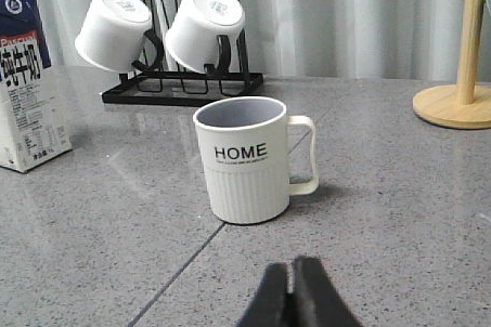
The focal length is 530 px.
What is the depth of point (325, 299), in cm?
9.4
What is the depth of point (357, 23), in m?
0.836
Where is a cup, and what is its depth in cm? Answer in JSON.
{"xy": [241, 130], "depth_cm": 43.7}
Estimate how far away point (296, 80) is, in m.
0.864
